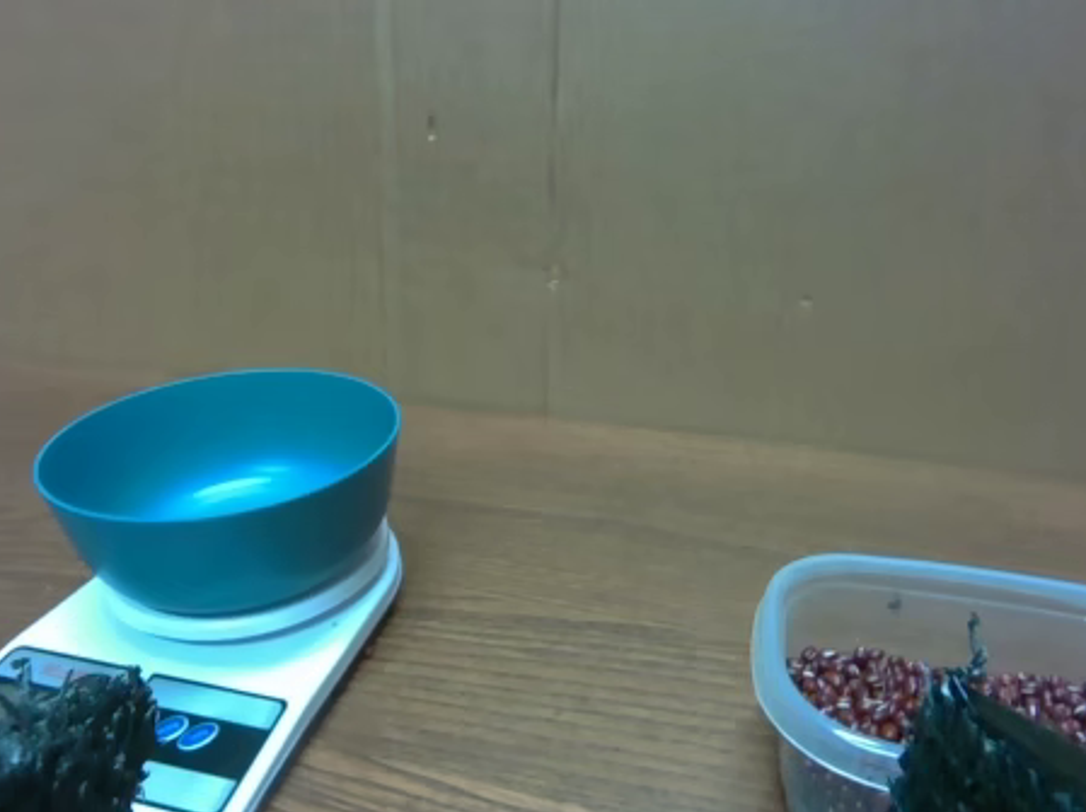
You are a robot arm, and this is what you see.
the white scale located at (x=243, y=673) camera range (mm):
342
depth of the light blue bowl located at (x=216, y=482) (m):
0.447
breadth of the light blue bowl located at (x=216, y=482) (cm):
13.8
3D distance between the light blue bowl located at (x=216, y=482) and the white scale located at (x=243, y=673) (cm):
14.1
